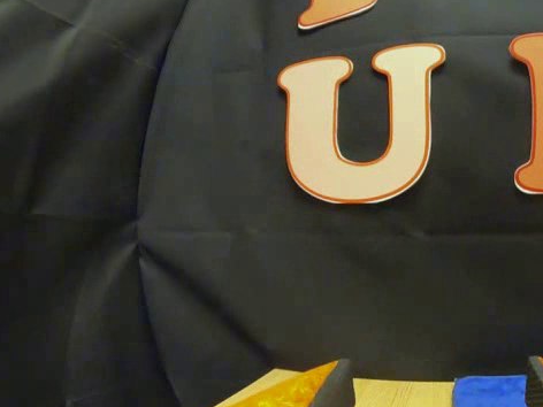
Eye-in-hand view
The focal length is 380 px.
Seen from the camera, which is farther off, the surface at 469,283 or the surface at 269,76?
The surface at 269,76
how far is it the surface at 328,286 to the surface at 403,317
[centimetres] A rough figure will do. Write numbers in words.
Fifteen centimetres
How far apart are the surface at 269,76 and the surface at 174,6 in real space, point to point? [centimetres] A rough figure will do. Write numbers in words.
Forty-two centimetres
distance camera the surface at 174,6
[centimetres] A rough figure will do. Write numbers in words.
Eighty-five centimetres
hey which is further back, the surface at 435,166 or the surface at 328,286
The surface at 328,286
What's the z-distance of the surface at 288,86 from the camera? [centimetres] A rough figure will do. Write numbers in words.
Seventy-two centimetres
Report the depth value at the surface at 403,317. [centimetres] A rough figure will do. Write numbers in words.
Fifty-eight centimetres
